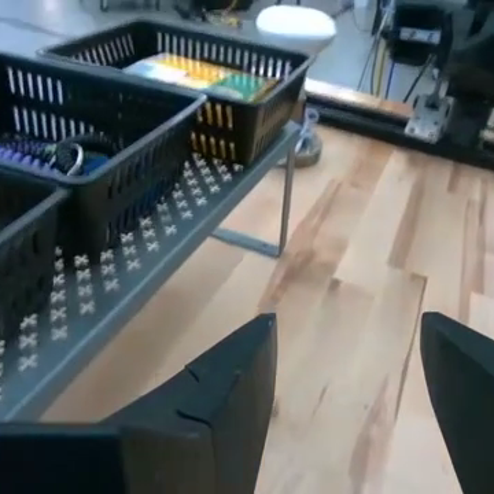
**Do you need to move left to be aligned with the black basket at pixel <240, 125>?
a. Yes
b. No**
a

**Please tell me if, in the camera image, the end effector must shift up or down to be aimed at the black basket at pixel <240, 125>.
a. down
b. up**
b

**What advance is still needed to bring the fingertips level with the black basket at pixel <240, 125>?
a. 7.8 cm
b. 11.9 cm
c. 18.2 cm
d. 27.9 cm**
c

